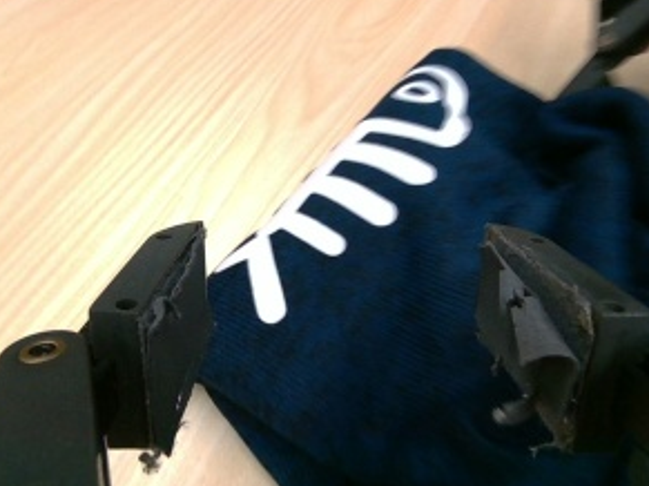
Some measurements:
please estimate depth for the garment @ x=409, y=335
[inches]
I'd estimate 6.3 inches.
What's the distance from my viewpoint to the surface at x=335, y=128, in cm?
The depth is 26.5 centimeters.
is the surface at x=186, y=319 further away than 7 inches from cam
no
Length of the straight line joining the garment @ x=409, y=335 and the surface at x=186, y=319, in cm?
About 9.0 centimeters, straight-line.
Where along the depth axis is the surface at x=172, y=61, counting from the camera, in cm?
The depth is 29.8 centimeters.
